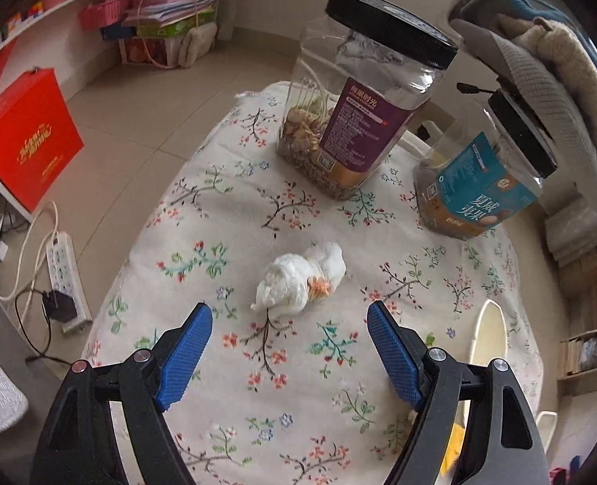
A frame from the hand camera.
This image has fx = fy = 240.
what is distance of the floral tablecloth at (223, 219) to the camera approximately 18.6 centimeters
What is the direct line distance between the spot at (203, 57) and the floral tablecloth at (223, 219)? approximately 97.5 centimeters
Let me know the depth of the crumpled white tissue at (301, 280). approximately 14.3 centimeters
